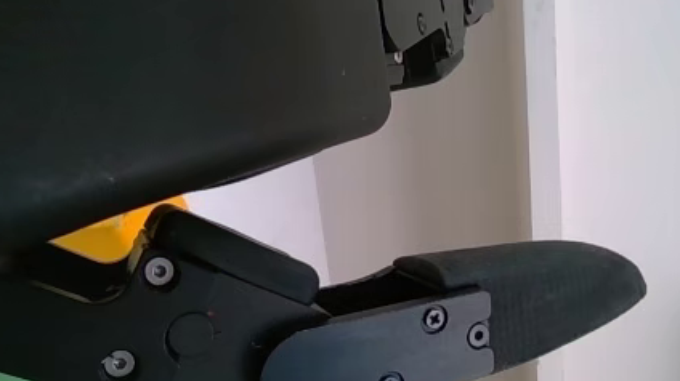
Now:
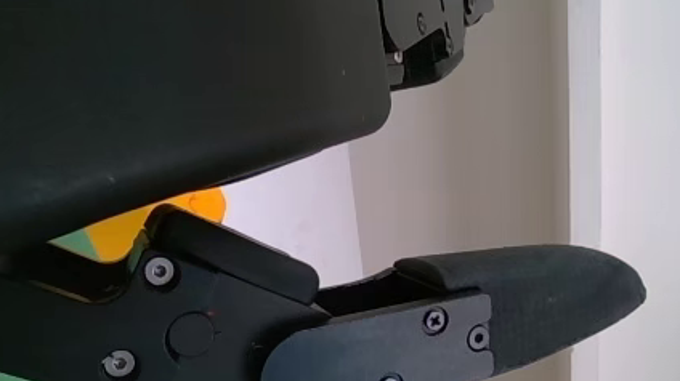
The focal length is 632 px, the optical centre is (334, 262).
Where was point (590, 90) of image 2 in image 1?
[548, 110]
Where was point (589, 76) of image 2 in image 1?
[546, 96]
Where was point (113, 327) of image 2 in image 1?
on the gripper
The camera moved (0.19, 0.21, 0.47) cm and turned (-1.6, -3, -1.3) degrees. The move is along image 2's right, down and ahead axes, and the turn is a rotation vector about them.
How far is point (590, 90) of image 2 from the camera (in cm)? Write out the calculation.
Same point in image 1: (548, 110)
Lens distortion: small
With the camera's turn undone = (548, 110) rotated by (1.6, 3, 1.3) degrees = (591, 93)
Parallax in y = 93 − 90 = 3 px, too small to triangulate
Depth by eye ≈ 52.0 cm
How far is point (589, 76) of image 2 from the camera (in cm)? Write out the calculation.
Same point in image 1: (546, 96)
Lens distortion: small
With the camera's turn undone = (546, 96) rotated by (1.6, 3, 1.3) degrees = (589, 79)
Parallax in y = 79 − 76 = 3 px, too small to triangulate
Depth by eye ≈ 51.5 cm
